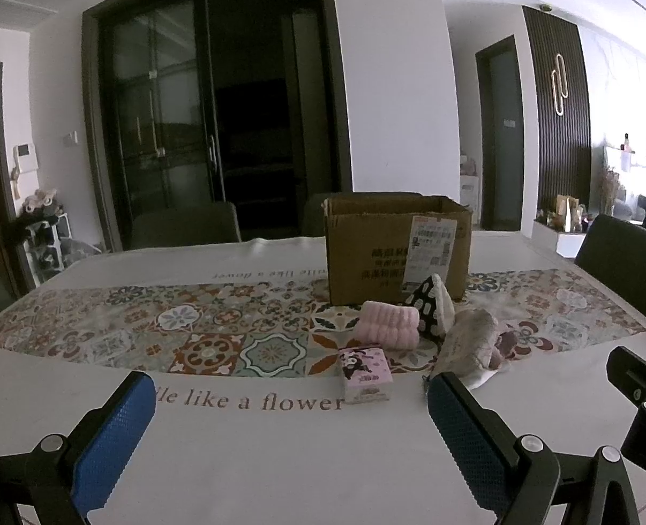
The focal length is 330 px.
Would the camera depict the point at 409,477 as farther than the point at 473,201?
No

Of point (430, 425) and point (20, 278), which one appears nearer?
point (430, 425)

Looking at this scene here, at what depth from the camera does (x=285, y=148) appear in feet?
5.874

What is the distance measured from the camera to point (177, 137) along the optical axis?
1.718 metres

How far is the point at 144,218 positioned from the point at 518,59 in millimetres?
3201

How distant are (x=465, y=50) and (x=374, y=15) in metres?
2.596

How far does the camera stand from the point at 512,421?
10.90 inches

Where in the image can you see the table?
(269,478)

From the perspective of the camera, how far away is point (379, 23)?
1377 mm

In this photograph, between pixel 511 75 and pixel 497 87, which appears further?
pixel 497 87

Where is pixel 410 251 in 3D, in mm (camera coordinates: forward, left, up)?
(502, -137, 18)

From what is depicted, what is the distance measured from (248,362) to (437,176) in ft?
5.117

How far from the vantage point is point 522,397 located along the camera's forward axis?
1.004ft

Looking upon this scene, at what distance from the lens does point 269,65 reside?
1.619 m

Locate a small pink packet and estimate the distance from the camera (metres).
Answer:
(365, 372), 0.340 metres

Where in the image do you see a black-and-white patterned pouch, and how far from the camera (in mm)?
(429, 306), 429 mm

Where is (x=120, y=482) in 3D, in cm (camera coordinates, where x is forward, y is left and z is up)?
(21.6, 18.7, -20.8)

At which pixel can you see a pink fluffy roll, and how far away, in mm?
[389,324], 387 mm

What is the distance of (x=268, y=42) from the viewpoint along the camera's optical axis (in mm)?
1567

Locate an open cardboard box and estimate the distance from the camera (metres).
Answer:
[393, 249], 0.502 metres

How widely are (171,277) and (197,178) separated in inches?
50.19

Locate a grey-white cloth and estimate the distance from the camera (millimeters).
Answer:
(468, 345), 333 millimeters

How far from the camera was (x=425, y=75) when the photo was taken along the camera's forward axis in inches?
58.08
